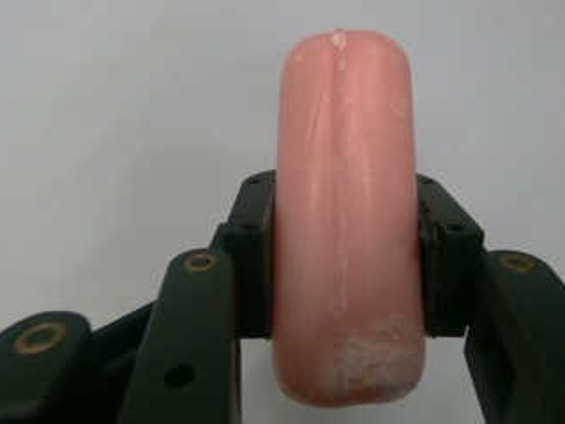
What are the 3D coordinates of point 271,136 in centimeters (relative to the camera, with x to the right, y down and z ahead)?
(-0.5, -3.3, 16.9)

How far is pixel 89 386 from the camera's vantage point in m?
0.06

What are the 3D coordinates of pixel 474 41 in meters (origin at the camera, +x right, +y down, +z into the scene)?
(0.092, -0.082, 0.176)

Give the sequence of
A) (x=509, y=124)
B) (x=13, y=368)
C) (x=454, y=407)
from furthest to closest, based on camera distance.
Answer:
(x=509, y=124), (x=454, y=407), (x=13, y=368)

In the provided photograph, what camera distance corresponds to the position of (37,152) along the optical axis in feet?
0.56

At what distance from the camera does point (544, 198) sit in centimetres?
16.0

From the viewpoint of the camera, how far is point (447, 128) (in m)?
0.17

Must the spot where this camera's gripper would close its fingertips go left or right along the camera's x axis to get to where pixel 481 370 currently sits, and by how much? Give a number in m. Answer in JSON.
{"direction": "right", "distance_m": 0.025}

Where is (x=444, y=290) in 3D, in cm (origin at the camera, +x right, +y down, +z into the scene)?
(3.4, 1.6, 7.8)

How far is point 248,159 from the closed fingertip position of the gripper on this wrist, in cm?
6.8

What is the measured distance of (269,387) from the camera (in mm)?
147

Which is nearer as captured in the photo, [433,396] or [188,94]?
[433,396]

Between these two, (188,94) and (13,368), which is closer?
(13,368)

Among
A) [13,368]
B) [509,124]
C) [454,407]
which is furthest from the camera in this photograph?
[509,124]

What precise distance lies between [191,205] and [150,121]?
0.140ft

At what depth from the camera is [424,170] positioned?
16.4 cm

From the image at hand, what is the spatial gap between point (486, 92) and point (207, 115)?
128 mm

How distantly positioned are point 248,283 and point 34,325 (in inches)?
1.46

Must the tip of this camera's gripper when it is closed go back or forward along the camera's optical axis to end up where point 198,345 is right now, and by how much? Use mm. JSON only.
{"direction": "back", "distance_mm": 49}

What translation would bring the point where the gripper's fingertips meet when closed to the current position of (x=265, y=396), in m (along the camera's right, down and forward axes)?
(-0.019, 0.075, 0.039)

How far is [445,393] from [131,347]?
12.4 cm

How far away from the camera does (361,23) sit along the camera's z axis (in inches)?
7.04

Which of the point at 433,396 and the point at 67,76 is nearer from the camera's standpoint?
the point at 433,396

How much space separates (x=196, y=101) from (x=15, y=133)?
7.8cm

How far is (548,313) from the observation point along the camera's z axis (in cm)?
5.9

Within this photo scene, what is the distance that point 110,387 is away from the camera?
0.07 meters

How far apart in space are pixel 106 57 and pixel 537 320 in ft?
0.63
